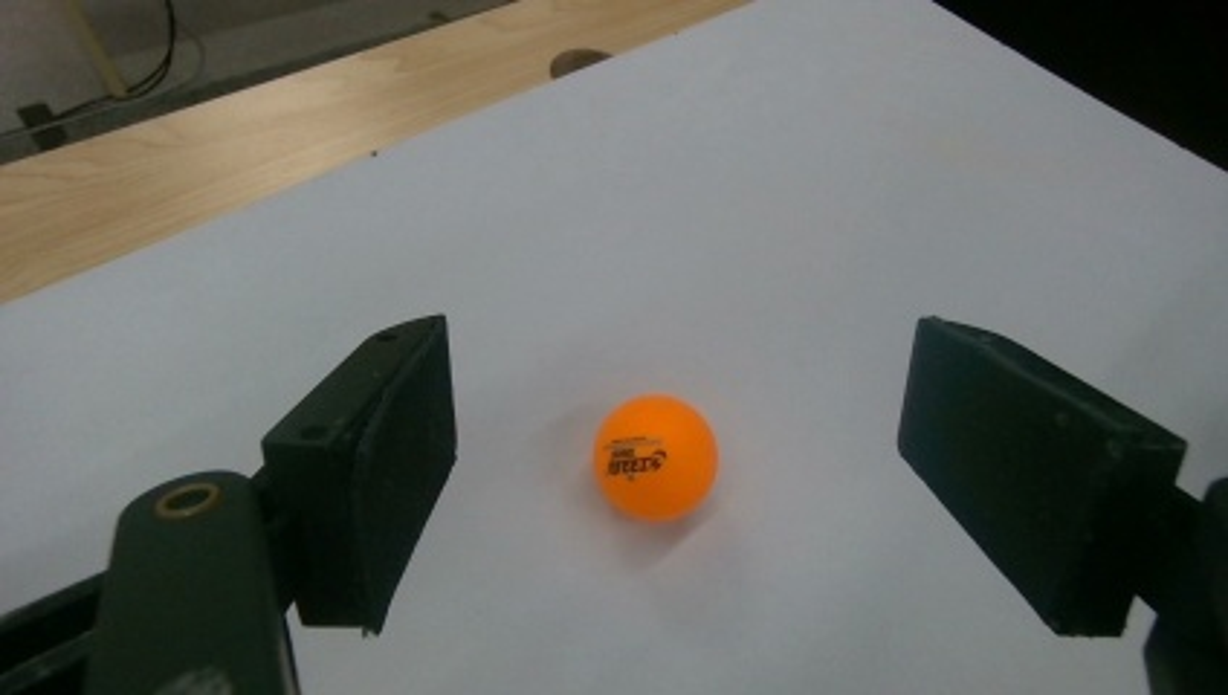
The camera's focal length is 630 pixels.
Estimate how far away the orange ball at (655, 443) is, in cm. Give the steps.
True span: about 3.8 cm
Endpoints: (655, 395), (655, 519)
Apparent span = 519 - 395 = 124 px
Depth = focal length * true span / apparent span = 630 * 3.8 / 124 = 19.3 cm
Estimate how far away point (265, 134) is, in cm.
32.0
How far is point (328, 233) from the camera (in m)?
0.264
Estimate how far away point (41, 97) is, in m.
1.229
